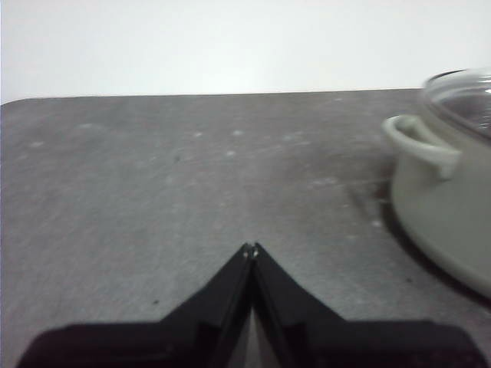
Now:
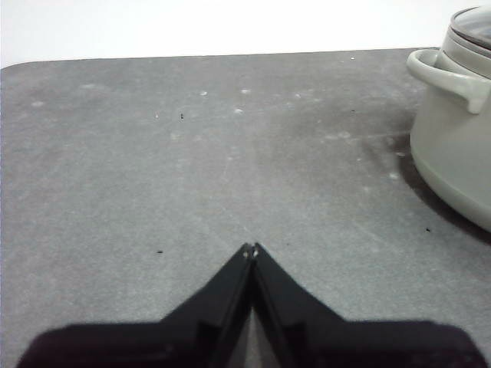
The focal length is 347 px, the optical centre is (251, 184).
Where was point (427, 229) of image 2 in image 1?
[408, 280]
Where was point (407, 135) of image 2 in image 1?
[389, 183]
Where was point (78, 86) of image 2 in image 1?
[77, 125]
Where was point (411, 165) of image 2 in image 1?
[393, 214]
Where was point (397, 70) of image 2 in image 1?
[381, 113]
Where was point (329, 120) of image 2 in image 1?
[317, 165]
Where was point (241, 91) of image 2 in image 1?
[234, 133]
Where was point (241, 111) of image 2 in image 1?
[234, 154]
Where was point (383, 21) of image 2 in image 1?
[368, 65]
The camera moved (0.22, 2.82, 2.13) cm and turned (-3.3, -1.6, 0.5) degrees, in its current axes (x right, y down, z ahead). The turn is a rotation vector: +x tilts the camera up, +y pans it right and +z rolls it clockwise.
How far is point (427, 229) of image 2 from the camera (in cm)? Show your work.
Match in image 1: (408, 280)
Lens distortion: small
Without the rotation = (408, 280) rotated by (3.3, 1.6, -0.5) degrees = (418, 258)
Parallax in y = 258 - 229 = 29 px
Pixels from centre = 258 - 184 = 74 px
Depth = (focal length * move down - pixels from centre * move ahead) / parallax = (347 * 2.82 - 74 * 2.13) / 29 = (978.54 - 157.62) / 29 = 820.92 / 29 = 28.3 cm
